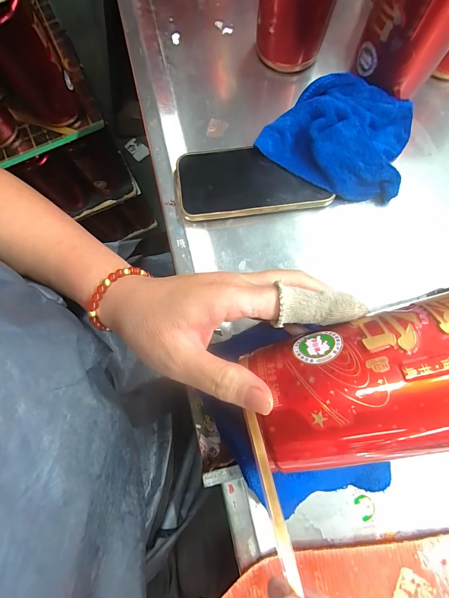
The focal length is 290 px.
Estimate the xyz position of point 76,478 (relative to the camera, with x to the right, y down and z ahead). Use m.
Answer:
(-0.086, 0.105, 0.170)

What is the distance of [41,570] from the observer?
14.6 cm

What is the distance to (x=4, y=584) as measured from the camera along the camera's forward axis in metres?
0.133

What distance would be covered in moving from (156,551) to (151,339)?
10.46 inches

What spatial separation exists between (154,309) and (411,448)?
0.537ft

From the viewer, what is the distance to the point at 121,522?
22.7 cm

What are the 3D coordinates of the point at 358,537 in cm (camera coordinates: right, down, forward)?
(10.9, 19.5, 23.9)

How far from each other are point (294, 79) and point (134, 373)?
15.26 inches

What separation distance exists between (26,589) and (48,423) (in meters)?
0.073

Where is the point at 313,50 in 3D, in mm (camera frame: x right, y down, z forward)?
(101, -281, 332)

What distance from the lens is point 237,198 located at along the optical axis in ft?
0.982

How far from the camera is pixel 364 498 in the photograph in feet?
0.811

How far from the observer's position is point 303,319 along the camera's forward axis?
176 millimetres

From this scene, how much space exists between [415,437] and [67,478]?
0.193m

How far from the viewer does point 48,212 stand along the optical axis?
24.2 centimetres

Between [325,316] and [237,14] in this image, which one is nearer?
[325,316]

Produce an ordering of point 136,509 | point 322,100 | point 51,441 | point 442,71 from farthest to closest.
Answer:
point 442,71, point 322,100, point 136,509, point 51,441

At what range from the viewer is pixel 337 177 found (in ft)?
0.948

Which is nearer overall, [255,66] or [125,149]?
[255,66]

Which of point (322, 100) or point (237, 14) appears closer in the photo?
point (322, 100)

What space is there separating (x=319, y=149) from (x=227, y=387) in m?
0.251

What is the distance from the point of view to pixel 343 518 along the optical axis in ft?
0.798

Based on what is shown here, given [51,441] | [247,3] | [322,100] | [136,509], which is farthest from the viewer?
[247,3]
